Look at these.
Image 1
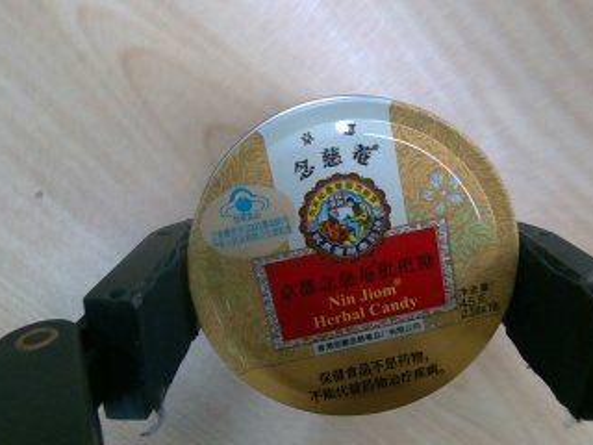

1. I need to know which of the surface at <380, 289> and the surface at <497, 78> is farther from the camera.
The surface at <497, 78> is further.
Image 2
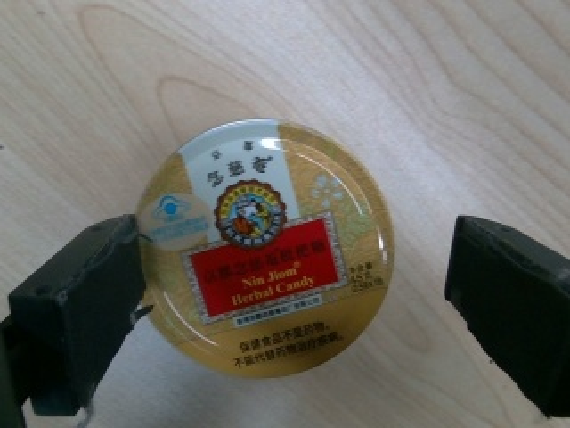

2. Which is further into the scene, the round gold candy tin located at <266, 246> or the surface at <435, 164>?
It's the surface at <435, 164>.
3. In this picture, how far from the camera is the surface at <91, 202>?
119 mm from the camera.
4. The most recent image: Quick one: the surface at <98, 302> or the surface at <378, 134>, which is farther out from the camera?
It's the surface at <378, 134>.
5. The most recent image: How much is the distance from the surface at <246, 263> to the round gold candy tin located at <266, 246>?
That's roughly 8 mm.
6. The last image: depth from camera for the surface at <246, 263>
Somewhere near 89 mm.
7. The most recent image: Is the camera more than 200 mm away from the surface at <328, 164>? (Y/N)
N
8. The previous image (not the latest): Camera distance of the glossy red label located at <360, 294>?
Roughly 80 mm.
